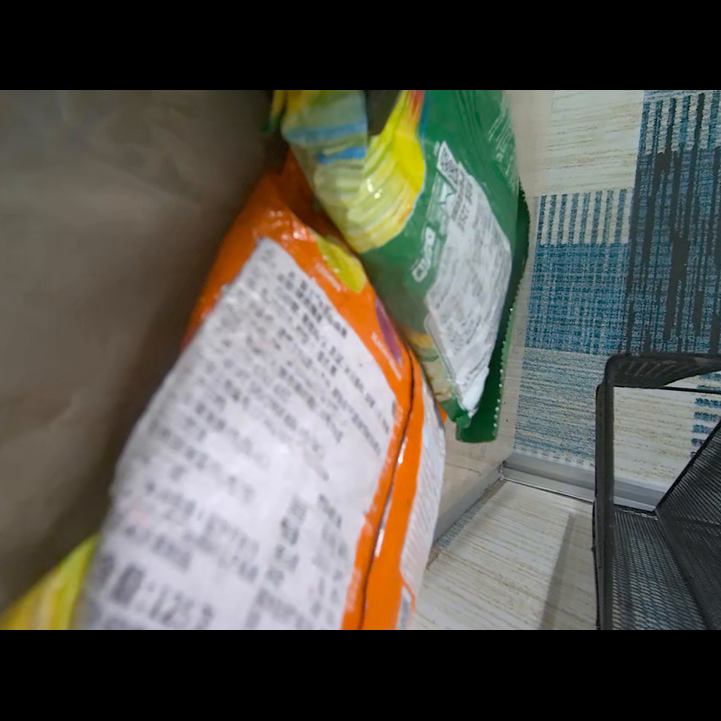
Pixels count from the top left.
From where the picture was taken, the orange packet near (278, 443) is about 62 millimetres away.
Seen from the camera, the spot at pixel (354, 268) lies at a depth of 84 millimetres.
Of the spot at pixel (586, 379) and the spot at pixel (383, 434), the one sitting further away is the spot at pixel (586, 379).
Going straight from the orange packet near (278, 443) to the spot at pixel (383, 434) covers 30 millimetres.
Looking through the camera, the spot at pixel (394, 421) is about 90 millimetres away.
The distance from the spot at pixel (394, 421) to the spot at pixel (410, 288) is 30 millimetres.
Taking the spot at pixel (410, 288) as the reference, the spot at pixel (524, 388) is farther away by 501 millimetres.
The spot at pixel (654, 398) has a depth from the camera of 527 millimetres.
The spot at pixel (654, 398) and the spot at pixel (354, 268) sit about 577 millimetres from each other.
